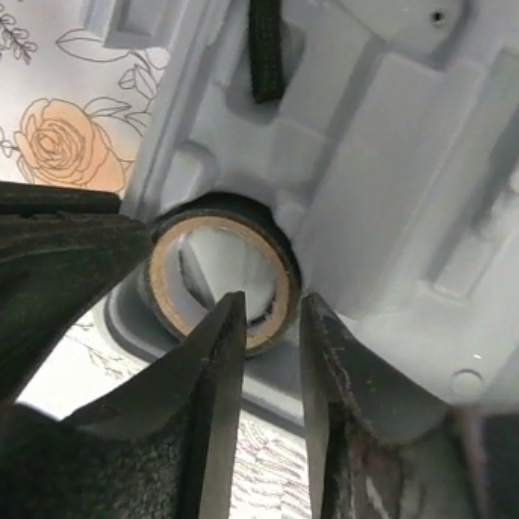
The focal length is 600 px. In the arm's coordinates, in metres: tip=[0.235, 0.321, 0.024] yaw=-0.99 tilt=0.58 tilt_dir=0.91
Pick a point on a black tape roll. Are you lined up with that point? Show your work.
Black tape roll: at (244, 218)
Going straight down, the gripper lands at: (272, 307)
Error right in the image ~ -0.008 m
Error up in the image ~ 0.023 m
Image right, in the arm's axes = (cos(yaw), sin(yaw)) = (cos(-0.99), sin(-0.99)) = (0.549, -0.836)
Image up, in the arm's axes = (-sin(yaw), cos(yaw)) = (0.836, 0.549)
Move = error right * image right + error up * image up = -0.008 * (0.549, -0.836) + 0.023 * (0.836, 0.549) = (0.015, 0.019) m
Goal = tip + move = (0.235, 0.321) + (0.015, 0.019) = (0.250, 0.340) m
Distance to move = sqrt(0.015**2 + 0.019**2) = 0.024 m
Lined up (within 0.02 m)? 0.024 >= 0.02, so no
